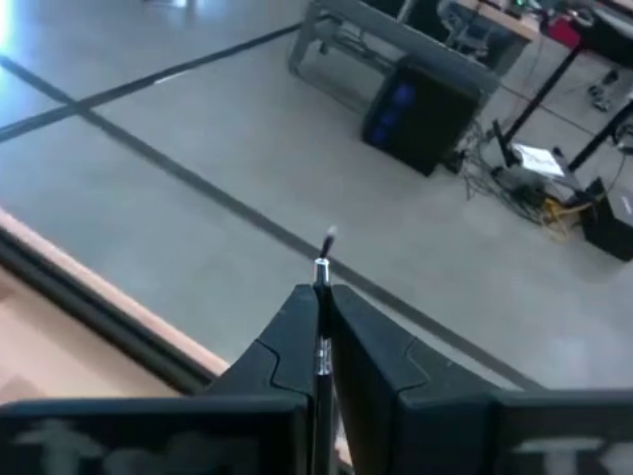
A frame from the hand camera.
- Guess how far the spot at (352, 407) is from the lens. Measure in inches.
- Close to 3.3 in.
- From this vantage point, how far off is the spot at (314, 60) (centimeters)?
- That's 303.3 cm.
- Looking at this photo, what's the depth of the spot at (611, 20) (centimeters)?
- 235.5 cm, roughly.
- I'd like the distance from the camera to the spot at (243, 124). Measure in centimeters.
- I'd say 219.4 cm.
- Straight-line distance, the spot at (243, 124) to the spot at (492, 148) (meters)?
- Straight line: 1.837 m.
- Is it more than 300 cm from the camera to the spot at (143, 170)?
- nope
